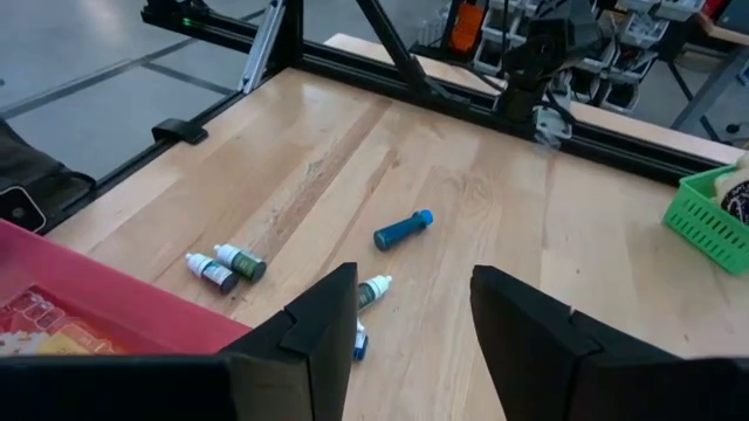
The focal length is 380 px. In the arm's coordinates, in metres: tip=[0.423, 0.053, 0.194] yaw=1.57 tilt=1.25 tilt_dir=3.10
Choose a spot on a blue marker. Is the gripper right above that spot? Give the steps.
Blue marker: at (389, 235)
Going straight down, the gripper lands: below the image
Gap right in the image ~ 0.023 m
Gap up in the image ~ 0.185 m
Image right, in the arm's axes = (cos(yaw), sin(yaw)) = (cos(1.57), sin(1.57)) = (0.001, 1.000)
Image up, in the arm's axes = (-sin(yaw), cos(yaw)) = (-1.000, 0.001)
Move = gap right * image right + gap up * image up = 0.023 * (0.001, 1.000) + 0.185 * (-1.000, 0.001) = (-0.185, 0.023) m
Target = tip + move = (0.423, 0.053) + (-0.185, 0.023) = (0.238, 0.076) m
Length of the move = sqrt((-0.185)**2 + 0.023**2) = 0.186 m
Lined up (within 0.02 m)? 0.186 >= 0.02, so no
